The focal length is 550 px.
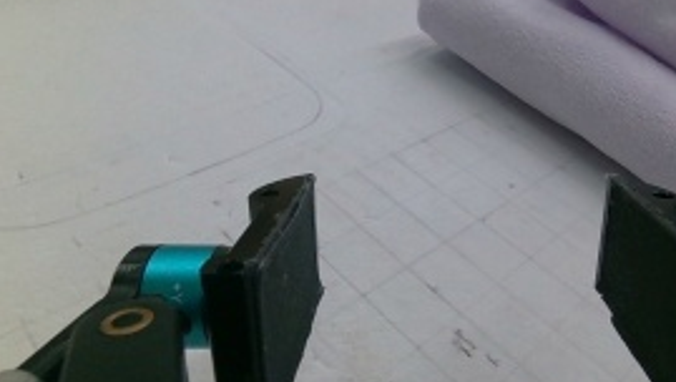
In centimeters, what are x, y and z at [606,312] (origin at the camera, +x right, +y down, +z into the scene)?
(9.0, 4.1, 17.3)

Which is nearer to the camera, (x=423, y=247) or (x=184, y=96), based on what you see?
(x=423, y=247)

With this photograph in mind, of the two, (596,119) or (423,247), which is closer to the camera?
(423,247)

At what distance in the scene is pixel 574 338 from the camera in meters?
0.164

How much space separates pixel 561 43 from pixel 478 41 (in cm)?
4.2

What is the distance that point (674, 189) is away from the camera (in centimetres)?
20.7

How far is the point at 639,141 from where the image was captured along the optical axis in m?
0.213

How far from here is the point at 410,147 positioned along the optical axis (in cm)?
23.3

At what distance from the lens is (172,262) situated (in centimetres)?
8.3

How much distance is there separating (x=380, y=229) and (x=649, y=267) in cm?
11.7

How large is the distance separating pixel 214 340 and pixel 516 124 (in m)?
0.216

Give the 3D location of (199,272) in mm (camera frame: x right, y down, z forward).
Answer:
(-18, 11, 74)

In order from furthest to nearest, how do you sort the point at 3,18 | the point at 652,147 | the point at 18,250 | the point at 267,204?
the point at 3,18, the point at 652,147, the point at 18,250, the point at 267,204

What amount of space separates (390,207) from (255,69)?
110 mm

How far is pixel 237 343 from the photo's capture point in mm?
73

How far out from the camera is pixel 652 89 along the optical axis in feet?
0.695

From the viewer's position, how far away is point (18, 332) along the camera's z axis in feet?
0.501

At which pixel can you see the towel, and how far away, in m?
(629, 79), 0.217 m
